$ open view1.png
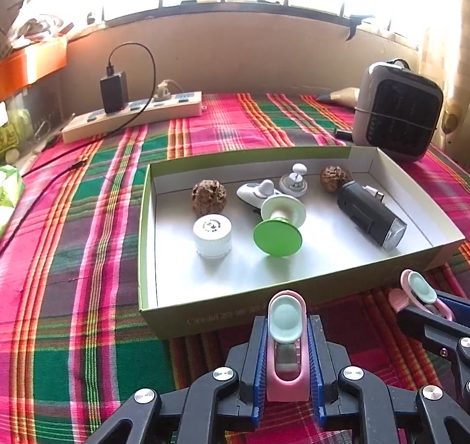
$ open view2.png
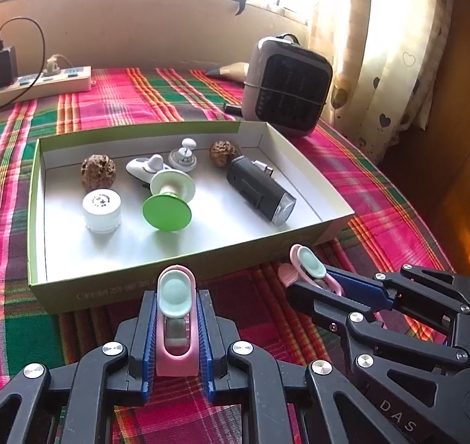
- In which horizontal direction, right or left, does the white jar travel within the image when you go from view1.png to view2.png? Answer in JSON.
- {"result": "left"}
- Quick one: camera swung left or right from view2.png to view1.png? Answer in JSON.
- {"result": "left"}
